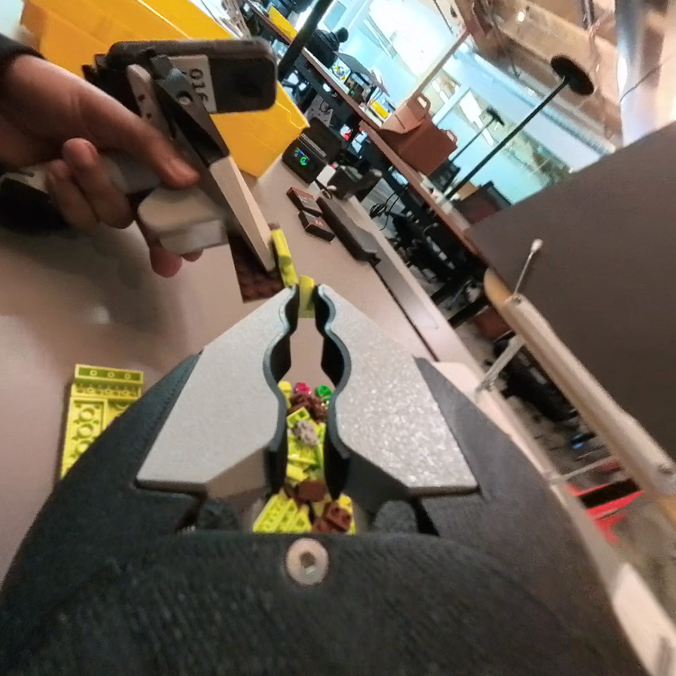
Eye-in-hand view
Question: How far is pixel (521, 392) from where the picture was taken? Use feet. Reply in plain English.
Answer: It's roughly 6.6 feet from the lens.

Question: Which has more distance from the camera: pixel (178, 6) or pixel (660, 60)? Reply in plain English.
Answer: Pixel (660, 60), it's more distant.

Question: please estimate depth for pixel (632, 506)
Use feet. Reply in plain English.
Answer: I'd estimate 6.0 feet.

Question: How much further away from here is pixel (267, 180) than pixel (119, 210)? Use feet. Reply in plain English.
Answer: Around 1.1 feet deeper.

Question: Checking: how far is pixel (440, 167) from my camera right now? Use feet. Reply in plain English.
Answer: The camera is 12.7 feet from pixel (440, 167).

